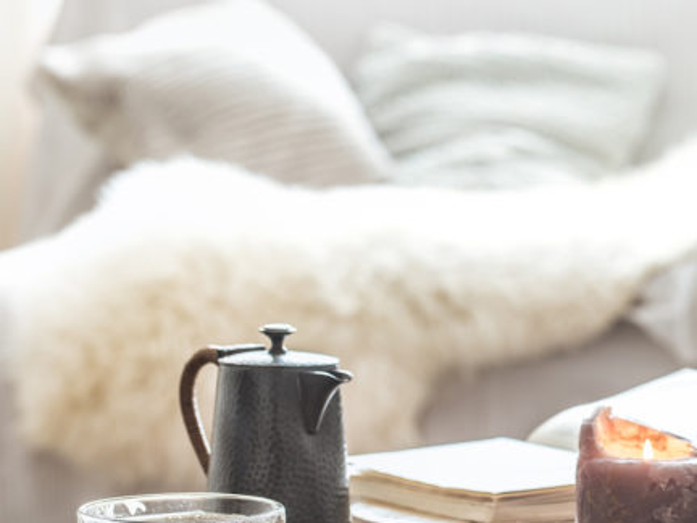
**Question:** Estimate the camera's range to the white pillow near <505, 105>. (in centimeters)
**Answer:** 303.7 centimeters

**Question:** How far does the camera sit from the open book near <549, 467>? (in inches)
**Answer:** 53.8 inches

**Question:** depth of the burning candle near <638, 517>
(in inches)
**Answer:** 47.0 inches

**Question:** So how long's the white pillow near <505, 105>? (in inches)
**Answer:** 16.3 inches

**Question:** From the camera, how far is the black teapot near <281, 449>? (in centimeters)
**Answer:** 125.3 centimeters

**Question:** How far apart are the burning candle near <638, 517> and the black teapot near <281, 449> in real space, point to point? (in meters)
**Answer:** 0.216 meters

